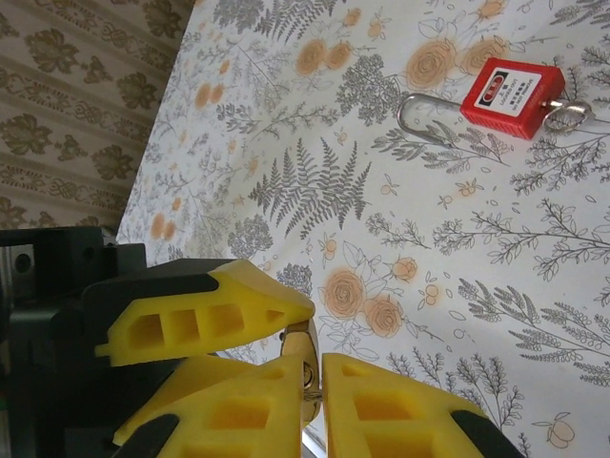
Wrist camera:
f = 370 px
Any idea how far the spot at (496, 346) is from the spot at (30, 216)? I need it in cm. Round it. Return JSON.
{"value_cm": 72}

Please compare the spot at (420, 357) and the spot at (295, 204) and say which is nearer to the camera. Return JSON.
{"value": "spot at (420, 357)"}

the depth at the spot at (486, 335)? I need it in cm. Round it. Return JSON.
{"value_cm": 23}

